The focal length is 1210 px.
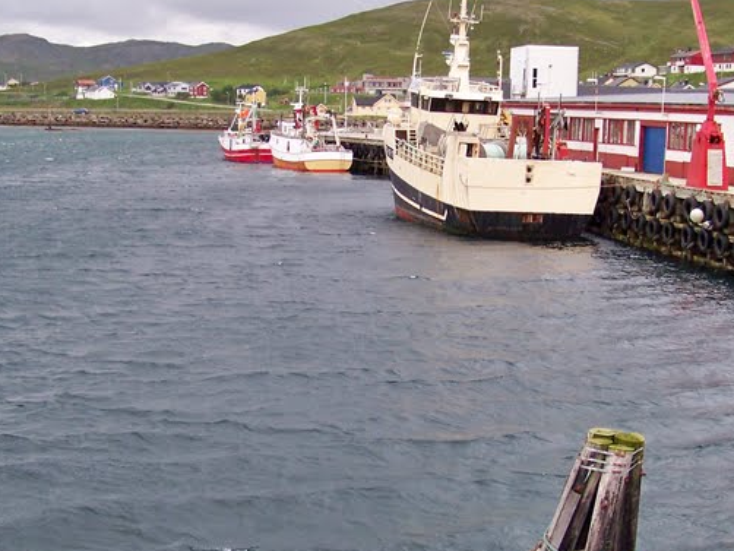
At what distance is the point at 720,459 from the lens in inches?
724

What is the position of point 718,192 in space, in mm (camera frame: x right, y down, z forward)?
(12233, -2889, 42182)

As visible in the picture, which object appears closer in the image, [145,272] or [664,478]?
[664,478]

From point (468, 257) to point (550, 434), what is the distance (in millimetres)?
23583

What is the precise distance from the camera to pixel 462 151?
156ft

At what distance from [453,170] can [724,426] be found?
2826 centimetres

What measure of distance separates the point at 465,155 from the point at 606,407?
27033mm

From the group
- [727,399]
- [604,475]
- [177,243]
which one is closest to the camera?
[604,475]

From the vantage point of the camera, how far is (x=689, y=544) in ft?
48.0

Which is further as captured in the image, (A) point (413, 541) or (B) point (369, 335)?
(B) point (369, 335)

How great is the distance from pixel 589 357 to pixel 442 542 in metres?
12.4

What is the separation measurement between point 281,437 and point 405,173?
36.7m

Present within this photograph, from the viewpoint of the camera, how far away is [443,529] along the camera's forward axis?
1524 cm

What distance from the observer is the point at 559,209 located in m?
46.5

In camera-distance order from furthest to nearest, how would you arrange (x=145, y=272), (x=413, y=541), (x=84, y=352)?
(x=145, y=272)
(x=84, y=352)
(x=413, y=541)

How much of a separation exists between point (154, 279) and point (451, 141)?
1510 centimetres

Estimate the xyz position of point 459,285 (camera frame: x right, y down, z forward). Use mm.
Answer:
(2838, 321, 37020)

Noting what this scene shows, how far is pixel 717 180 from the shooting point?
45581 mm

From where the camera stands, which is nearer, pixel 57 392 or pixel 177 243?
pixel 57 392

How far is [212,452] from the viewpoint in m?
18.5

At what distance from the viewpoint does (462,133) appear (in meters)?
50.2

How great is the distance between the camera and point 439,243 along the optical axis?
47431 mm

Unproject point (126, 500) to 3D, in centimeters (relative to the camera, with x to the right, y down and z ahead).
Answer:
(-324, 304, 1628)
